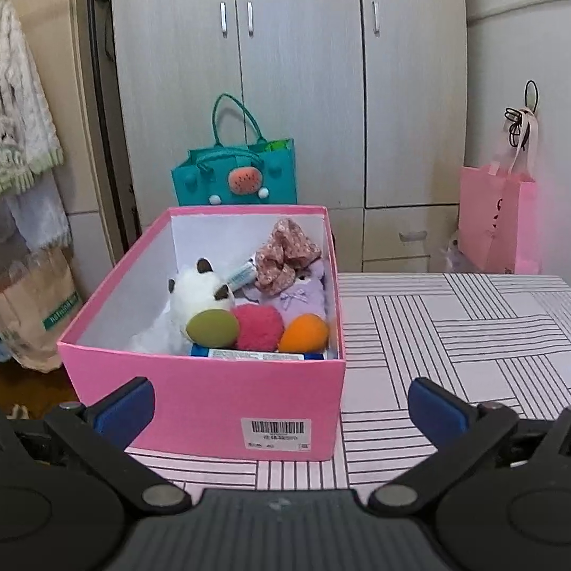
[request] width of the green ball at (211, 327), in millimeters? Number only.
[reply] 52
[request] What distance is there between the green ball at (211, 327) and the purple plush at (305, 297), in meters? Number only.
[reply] 0.120
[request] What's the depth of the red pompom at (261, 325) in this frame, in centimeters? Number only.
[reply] 40.4
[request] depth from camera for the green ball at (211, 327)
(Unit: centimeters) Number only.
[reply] 38.2
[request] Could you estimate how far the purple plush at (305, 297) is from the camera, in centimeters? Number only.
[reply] 44.9
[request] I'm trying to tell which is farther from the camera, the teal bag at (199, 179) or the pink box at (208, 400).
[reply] teal bag
